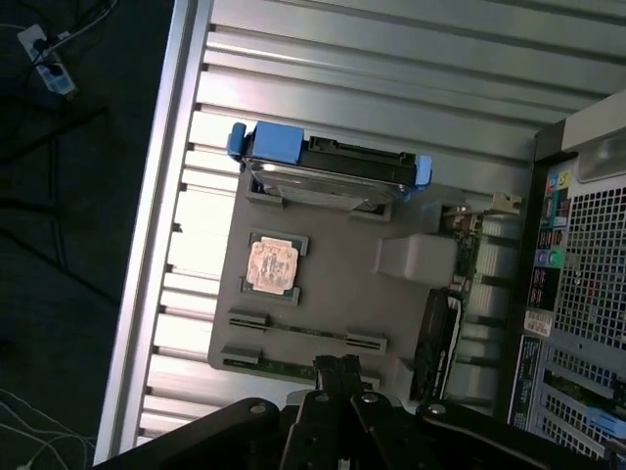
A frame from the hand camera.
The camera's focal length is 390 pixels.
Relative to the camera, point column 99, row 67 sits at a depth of 1207 millimetres.
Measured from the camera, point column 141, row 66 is 1204 millimetres away.
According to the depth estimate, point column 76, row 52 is 1210 millimetres from the camera.
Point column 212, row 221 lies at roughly 372 millimetres from the camera.
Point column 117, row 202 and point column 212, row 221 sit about 963 millimetres from each other.
